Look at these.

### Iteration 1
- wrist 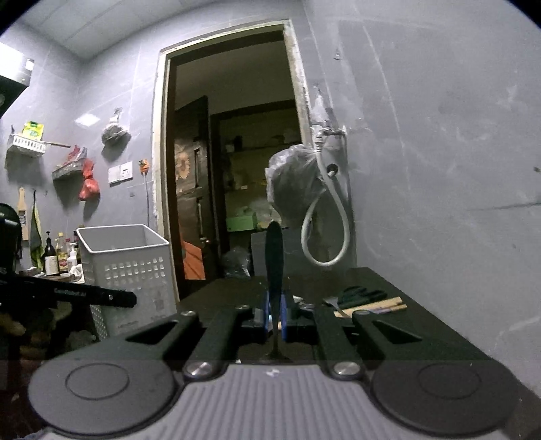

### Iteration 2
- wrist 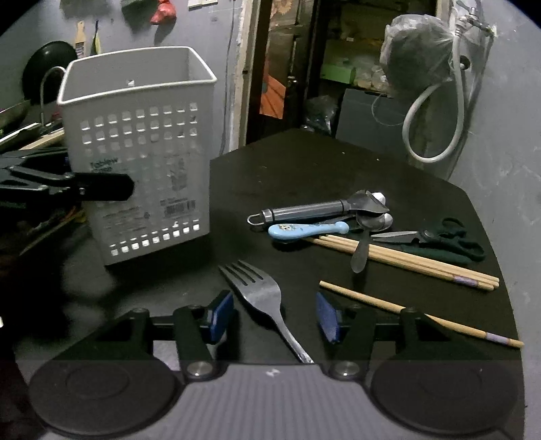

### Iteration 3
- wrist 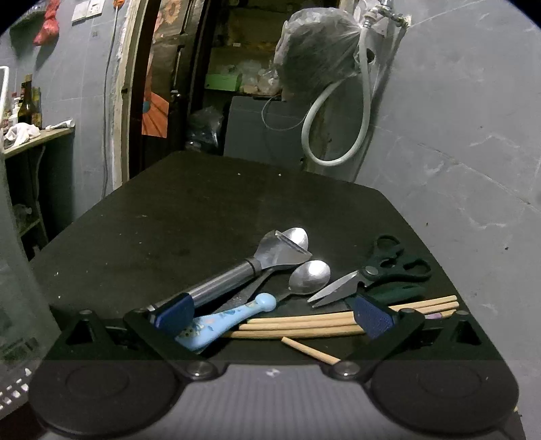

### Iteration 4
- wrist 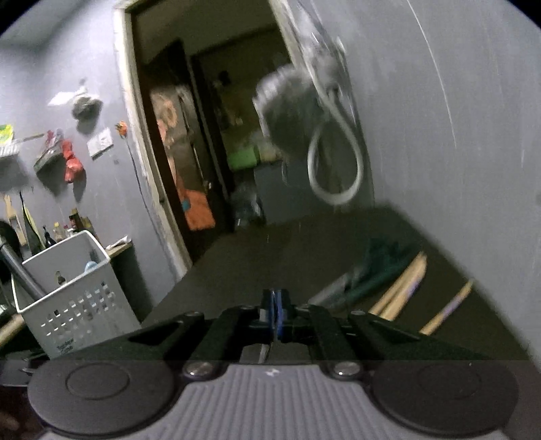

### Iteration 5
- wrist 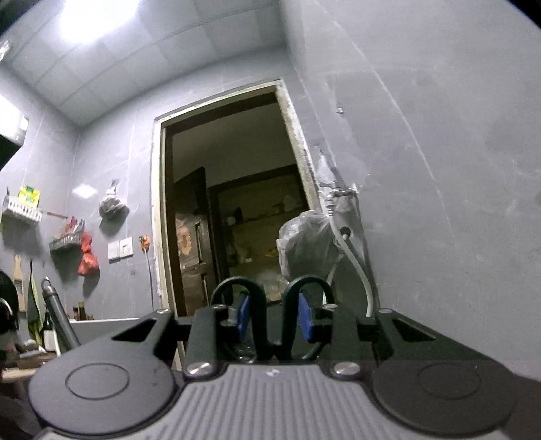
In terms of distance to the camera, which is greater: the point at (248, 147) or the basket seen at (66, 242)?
the point at (248, 147)

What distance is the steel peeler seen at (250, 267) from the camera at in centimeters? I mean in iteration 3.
20.0 centimetres

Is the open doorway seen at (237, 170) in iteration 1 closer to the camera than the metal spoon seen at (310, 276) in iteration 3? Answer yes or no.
no

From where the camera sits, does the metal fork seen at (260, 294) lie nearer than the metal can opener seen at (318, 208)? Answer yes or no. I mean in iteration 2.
yes

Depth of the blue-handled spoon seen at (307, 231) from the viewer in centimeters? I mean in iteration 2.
23.9 centimetres

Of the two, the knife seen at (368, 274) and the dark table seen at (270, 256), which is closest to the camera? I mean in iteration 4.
the knife

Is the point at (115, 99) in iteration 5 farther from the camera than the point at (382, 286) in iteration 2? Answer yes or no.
yes

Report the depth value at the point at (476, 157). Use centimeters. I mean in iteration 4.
18.6 centimetres

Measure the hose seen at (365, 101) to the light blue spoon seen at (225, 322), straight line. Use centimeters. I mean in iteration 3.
63.2 centimetres

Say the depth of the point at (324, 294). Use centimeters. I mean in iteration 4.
31.3 centimetres

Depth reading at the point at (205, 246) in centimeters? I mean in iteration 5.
185.2 centimetres

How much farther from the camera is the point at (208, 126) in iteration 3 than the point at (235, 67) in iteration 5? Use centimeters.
35.4 centimetres

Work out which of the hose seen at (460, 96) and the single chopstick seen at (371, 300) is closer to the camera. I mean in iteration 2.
the single chopstick

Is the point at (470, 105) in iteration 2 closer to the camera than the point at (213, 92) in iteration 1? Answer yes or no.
yes

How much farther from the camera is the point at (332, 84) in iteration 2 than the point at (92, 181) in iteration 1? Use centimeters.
63.5 centimetres

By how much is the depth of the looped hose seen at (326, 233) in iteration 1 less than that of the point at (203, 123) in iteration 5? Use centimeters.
38.7 centimetres

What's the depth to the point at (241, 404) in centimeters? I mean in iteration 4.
4.2 centimetres

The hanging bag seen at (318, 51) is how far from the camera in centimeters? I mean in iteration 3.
46.8 centimetres

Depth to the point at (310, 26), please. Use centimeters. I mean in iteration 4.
60.6 centimetres

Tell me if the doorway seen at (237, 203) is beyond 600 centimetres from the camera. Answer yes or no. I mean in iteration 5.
no

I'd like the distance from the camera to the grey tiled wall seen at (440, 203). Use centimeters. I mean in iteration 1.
26.9 centimetres

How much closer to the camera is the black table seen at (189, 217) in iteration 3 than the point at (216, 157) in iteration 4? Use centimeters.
156.1 centimetres

